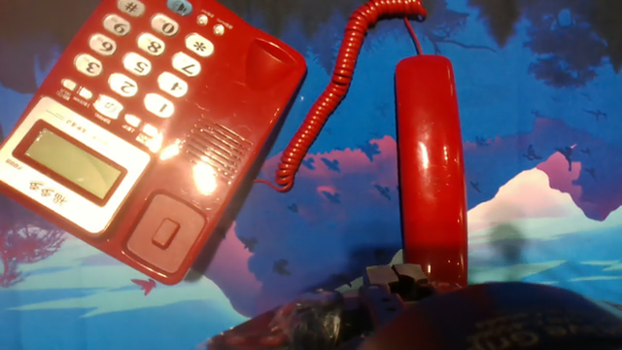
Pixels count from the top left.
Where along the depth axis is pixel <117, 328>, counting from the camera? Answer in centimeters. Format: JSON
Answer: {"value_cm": 37.7}
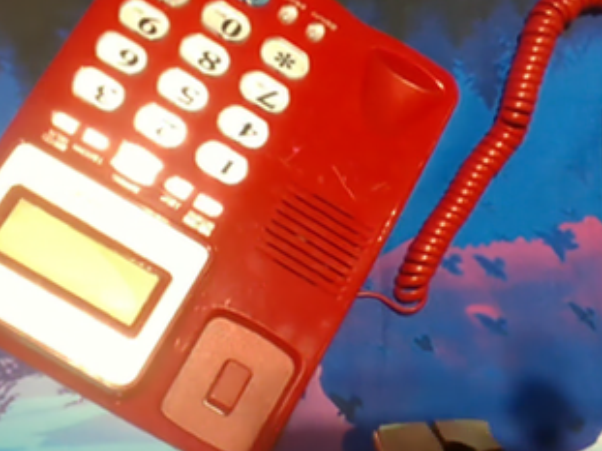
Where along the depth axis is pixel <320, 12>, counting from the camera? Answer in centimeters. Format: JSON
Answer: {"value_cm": 39.9}
